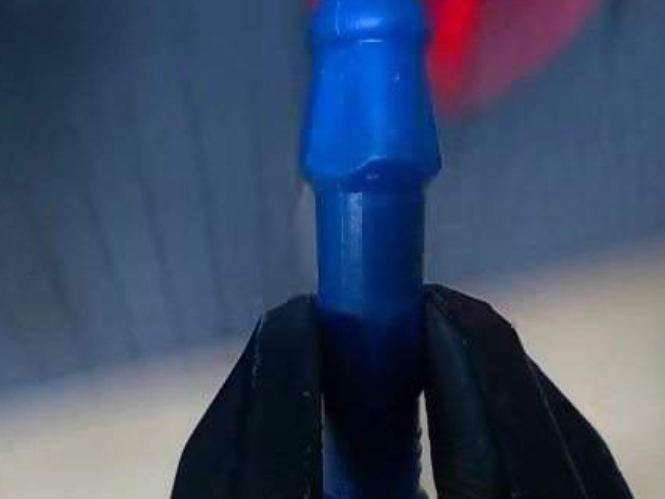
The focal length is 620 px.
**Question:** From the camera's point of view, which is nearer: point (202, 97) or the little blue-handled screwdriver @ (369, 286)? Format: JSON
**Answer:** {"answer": "little blue-handled screwdriver @ (369, 286)"}

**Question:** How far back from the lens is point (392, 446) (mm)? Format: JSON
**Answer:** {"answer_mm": 93}

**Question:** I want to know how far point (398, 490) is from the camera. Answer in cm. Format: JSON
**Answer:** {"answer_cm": 9.5}

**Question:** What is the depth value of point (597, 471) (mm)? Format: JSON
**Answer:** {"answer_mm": 64}

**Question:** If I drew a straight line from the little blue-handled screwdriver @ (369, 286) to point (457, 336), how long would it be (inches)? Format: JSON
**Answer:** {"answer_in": 0.6}

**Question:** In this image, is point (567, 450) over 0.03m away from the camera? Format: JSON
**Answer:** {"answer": true}

